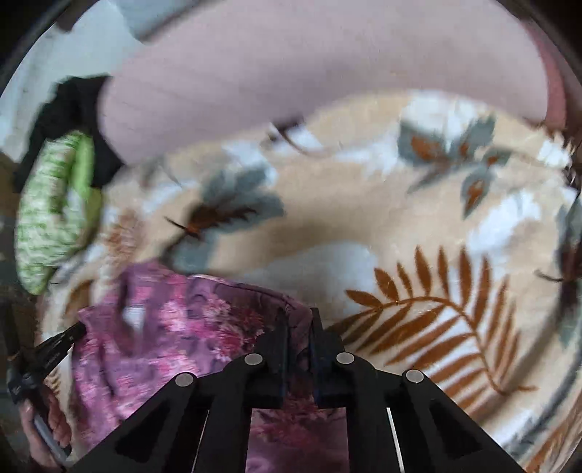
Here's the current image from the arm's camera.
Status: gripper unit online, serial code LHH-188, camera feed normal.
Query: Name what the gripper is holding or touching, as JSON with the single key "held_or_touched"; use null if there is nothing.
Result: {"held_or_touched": "purple-pink patterned cloth"}
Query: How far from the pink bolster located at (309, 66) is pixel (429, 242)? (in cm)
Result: 19.3 cm
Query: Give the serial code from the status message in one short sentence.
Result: The serial code is LHH-188.
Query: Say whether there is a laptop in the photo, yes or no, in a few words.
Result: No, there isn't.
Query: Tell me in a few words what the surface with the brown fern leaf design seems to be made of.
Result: Printed fabric
